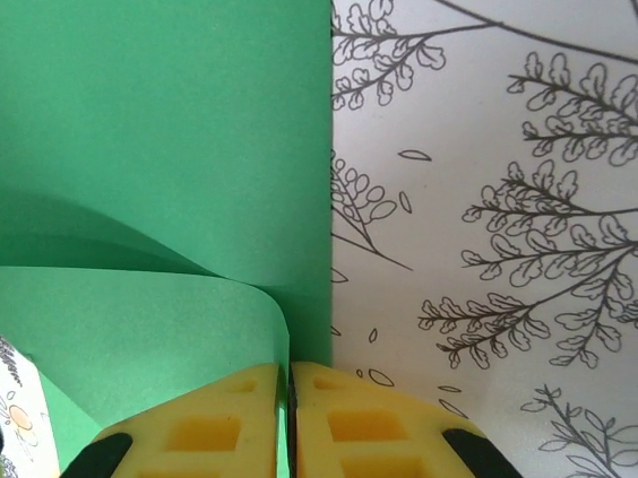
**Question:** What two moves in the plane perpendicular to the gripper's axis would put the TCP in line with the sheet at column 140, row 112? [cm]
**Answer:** Left by 2.9cm, up by 5.3cm

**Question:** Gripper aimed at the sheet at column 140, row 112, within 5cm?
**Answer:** No

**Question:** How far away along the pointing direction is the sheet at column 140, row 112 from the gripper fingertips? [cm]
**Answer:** About 1.9cm

